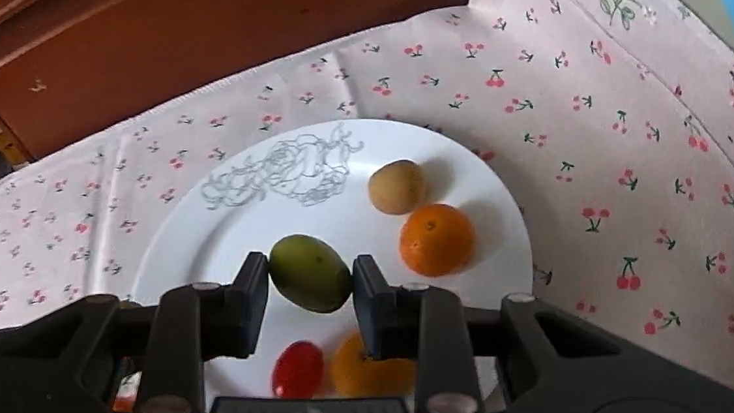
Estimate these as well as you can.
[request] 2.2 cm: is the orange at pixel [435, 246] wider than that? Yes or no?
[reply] Yes.
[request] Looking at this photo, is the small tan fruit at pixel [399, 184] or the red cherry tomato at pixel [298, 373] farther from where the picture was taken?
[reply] small tan fruit
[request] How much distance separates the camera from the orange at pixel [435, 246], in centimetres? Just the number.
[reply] 19.9
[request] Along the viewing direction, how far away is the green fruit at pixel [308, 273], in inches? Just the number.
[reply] 5.3
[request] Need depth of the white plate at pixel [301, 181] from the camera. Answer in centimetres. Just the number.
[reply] 28.3
